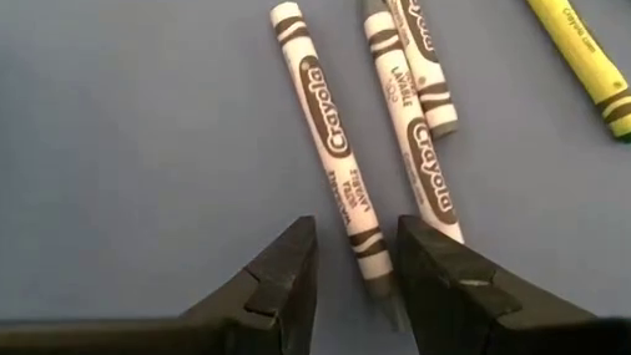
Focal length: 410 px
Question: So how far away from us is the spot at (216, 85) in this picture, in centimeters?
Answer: Approximately 11.3 centimeters.

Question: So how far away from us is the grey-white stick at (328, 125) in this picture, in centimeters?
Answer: Approximately 10.5 centimeters.

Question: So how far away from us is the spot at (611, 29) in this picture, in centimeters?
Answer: Approximately 11.5 centimeters.

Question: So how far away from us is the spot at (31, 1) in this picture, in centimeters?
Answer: Approximately 11.6 centimeters.

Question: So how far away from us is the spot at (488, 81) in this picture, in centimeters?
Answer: Approximately 11.3 centimeters.

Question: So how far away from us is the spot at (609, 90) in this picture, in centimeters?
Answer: Approximately 10.7 centimeters.

